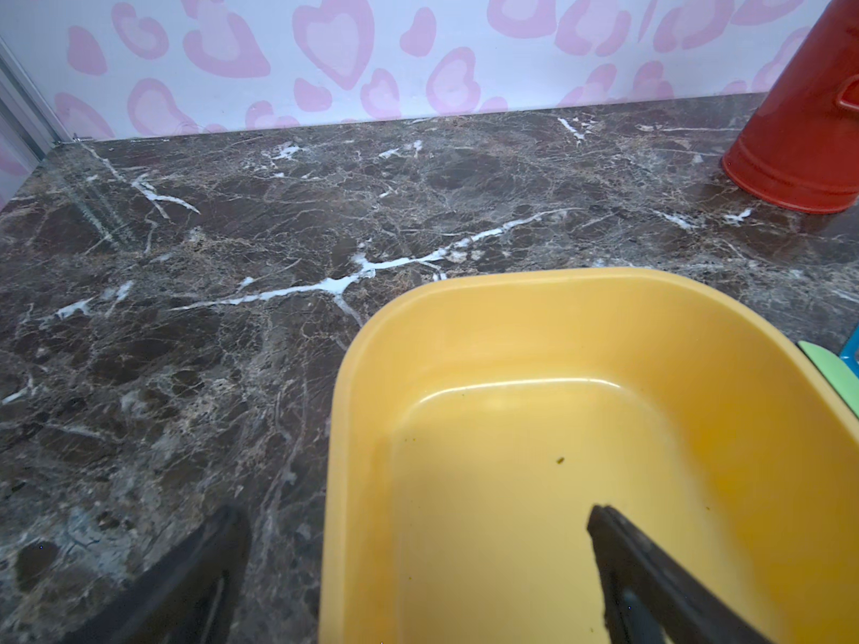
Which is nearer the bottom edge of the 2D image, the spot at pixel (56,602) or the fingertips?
the spot at pixel (56,602)
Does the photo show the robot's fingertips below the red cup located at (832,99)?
yes
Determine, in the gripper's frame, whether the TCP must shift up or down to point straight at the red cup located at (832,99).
up
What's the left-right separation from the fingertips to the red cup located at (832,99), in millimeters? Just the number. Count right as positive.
+263
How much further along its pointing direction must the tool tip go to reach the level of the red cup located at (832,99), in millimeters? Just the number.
198
